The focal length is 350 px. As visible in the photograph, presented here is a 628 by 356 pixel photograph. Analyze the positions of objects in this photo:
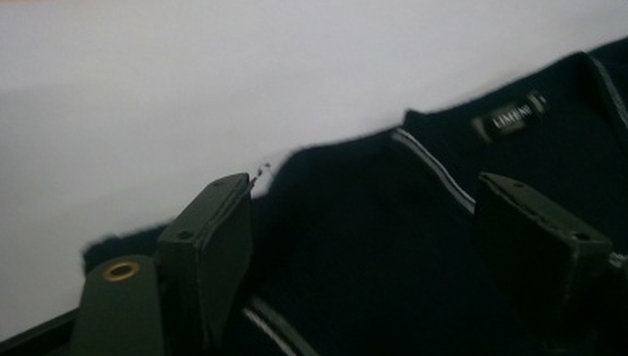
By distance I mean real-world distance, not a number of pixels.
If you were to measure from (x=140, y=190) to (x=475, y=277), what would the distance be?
162 millimetres

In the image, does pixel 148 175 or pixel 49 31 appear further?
pixel 49 31

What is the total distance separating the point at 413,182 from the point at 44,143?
0.181 meters

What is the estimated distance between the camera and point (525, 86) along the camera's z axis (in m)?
0.237

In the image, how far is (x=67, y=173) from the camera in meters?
0.161

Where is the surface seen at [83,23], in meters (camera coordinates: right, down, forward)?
(-0.138, -0.093, 0.212)

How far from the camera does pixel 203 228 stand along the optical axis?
70 mm

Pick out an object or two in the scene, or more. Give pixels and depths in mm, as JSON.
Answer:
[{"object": "vest", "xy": [371, 241], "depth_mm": 166}, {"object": "neck label", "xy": [507, 117], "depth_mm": 219}]

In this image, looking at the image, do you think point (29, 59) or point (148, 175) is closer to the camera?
point (148, 175)

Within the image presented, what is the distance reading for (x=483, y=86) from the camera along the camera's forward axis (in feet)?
0.833

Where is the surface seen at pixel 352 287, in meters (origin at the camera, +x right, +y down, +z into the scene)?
(0.016, 0.046, 0.147)

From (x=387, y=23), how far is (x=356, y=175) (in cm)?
15.6

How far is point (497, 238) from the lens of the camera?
88 millimetres

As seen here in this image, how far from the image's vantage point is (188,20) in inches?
9.11

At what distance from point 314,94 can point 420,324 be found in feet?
0.463

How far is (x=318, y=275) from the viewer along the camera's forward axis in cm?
14.8

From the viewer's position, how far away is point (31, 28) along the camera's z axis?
0.202m

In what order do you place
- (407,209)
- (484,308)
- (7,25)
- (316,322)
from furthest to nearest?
(7,25)
(407,209)
(484,308)
(316,322)
